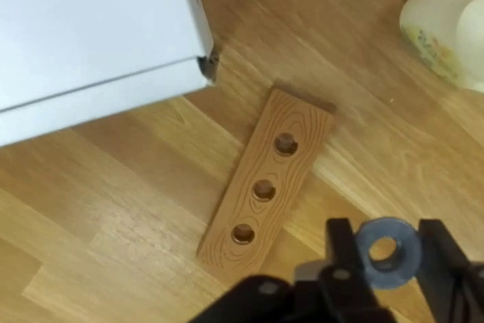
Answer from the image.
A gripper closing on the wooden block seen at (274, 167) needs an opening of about 4.1 cm.
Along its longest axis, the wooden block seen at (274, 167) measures 12.4 cm.
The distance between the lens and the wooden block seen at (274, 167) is 29.6 cm.
